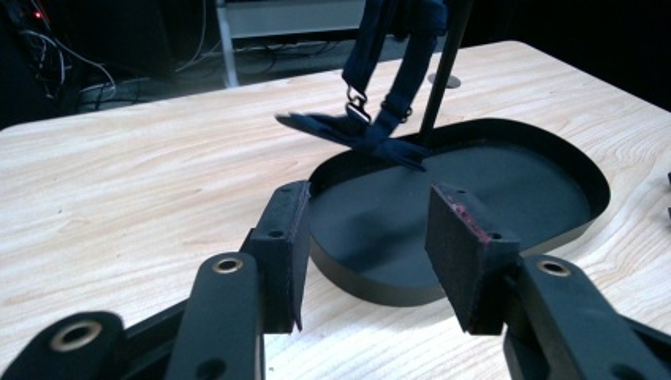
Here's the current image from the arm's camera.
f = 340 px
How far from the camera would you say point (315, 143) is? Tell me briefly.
Maybe 38.4 cm.
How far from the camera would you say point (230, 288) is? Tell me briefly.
Maybe 6.2 cm.
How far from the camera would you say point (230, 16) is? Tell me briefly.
Maybe 145.2 cm.
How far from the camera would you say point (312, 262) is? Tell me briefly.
Maybe 27.3 cm.
